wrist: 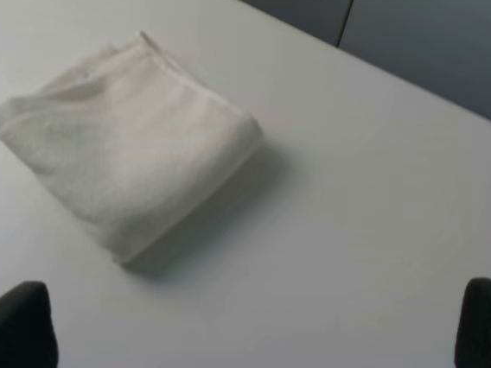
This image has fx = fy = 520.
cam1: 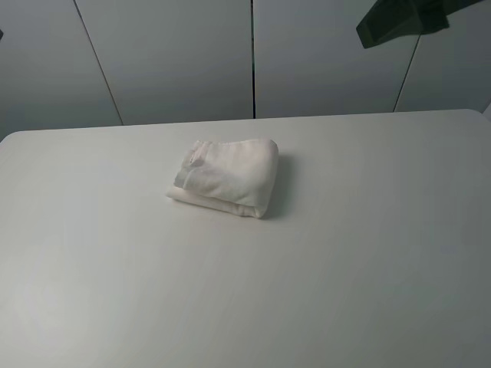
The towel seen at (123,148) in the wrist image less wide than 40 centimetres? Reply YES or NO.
YES
